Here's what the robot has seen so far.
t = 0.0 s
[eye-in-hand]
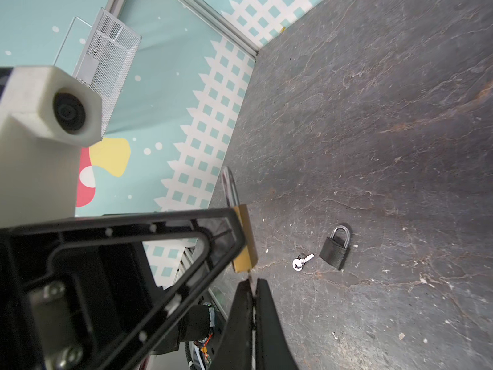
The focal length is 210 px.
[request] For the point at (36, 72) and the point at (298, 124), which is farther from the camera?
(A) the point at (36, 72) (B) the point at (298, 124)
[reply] B
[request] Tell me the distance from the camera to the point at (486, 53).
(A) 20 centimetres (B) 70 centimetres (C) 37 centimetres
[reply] A
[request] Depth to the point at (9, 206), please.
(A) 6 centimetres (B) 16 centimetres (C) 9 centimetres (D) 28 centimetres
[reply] C
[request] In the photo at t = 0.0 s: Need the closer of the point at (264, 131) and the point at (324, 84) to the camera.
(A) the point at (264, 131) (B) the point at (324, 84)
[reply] B
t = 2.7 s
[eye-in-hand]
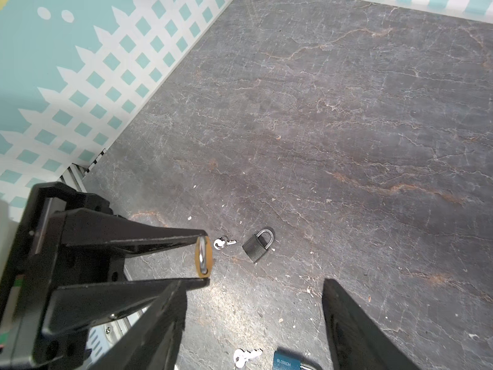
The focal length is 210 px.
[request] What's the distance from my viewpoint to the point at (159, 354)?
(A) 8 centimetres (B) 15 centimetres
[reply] A
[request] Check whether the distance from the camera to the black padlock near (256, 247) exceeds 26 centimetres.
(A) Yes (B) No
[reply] A
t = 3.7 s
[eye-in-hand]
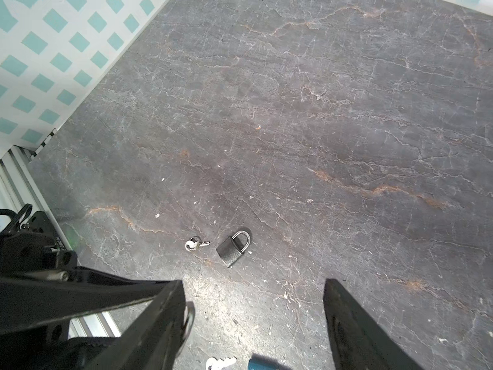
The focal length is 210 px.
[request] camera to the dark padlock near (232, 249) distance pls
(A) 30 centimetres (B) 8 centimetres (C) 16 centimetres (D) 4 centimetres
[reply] A
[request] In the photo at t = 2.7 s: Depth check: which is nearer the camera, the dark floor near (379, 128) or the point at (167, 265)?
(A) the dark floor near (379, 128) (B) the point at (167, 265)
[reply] A
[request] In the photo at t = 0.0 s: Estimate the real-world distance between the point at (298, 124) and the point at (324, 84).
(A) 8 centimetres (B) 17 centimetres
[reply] A
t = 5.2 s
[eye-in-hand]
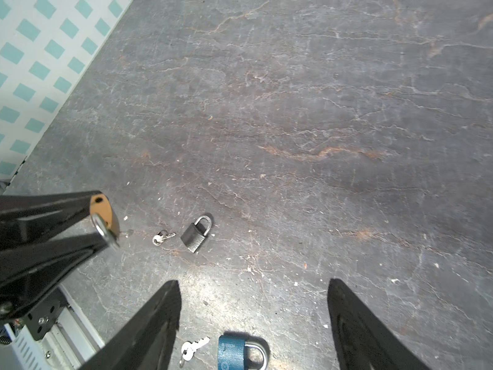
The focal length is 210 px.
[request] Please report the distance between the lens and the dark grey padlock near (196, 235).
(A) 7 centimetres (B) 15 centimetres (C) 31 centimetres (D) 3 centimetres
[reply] C
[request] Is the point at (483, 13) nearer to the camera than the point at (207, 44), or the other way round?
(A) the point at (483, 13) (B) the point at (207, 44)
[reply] A
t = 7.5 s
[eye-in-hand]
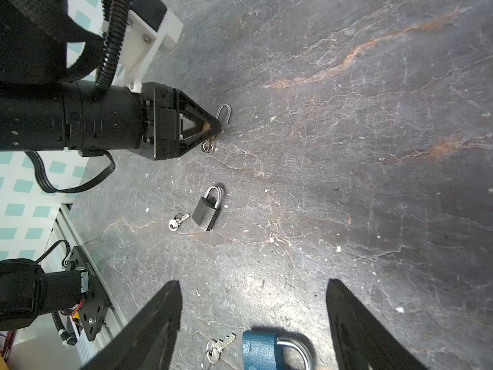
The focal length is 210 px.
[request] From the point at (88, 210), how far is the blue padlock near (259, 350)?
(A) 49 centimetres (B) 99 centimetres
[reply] A
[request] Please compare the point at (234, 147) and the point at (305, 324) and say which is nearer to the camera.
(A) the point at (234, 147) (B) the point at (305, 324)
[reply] B
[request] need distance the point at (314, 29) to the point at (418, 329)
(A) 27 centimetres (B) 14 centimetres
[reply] A
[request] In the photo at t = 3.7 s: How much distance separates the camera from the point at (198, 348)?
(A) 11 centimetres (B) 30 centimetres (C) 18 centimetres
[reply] B
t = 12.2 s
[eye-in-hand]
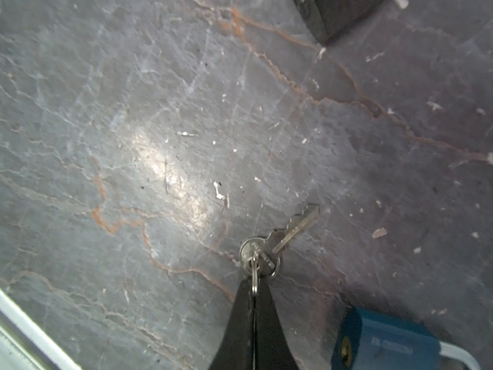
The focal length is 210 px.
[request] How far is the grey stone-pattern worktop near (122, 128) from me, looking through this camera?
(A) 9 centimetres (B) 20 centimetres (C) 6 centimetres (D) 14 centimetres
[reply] A
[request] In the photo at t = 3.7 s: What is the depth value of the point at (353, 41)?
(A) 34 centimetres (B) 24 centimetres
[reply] A
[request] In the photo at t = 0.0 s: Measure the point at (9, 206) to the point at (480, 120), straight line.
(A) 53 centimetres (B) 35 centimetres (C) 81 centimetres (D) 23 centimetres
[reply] B
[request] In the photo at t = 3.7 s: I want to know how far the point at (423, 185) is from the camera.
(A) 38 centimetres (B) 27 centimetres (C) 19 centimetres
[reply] B
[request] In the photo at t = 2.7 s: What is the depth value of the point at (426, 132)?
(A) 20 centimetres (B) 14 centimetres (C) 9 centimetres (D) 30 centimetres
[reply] D
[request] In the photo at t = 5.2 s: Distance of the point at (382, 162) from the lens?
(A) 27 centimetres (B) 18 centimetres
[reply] A
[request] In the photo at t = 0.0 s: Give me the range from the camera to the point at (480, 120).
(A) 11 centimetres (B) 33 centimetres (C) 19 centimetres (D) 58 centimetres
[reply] C
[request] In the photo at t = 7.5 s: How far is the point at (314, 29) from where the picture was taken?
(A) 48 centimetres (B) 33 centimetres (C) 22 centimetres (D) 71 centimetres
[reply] C
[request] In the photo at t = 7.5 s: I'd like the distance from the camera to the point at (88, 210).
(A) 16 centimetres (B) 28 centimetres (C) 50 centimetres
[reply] C
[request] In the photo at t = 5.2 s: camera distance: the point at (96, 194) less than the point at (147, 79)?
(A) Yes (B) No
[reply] A
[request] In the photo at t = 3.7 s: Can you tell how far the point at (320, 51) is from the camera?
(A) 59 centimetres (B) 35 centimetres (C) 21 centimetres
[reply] B
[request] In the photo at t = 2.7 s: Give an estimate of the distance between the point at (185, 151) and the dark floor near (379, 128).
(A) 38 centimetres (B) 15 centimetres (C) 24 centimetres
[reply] A
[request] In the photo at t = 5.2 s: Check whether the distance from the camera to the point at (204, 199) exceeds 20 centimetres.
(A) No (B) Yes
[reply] B
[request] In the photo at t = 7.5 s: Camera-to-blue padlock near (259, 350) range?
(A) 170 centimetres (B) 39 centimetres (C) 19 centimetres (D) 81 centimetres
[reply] C
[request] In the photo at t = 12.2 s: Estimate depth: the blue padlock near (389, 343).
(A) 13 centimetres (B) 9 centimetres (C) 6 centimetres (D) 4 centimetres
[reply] B
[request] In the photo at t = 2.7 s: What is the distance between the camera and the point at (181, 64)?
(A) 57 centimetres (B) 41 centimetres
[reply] A
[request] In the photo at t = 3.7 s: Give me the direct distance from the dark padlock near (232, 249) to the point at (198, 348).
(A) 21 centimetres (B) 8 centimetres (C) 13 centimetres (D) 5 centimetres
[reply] C
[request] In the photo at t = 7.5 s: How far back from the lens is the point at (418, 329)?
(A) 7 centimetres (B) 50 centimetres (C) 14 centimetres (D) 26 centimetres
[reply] C
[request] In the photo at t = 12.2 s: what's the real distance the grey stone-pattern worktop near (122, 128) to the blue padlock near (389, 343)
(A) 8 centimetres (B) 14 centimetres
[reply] B
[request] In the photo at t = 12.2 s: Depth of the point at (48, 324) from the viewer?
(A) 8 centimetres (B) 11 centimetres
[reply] B
